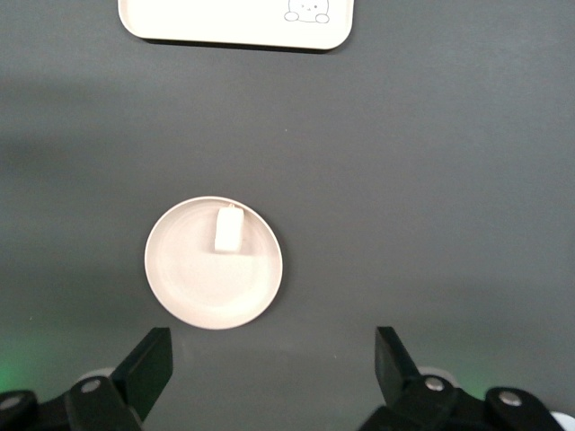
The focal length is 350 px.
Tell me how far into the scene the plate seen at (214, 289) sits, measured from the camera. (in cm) 52.5 cm
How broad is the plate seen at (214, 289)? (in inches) 7.8 in
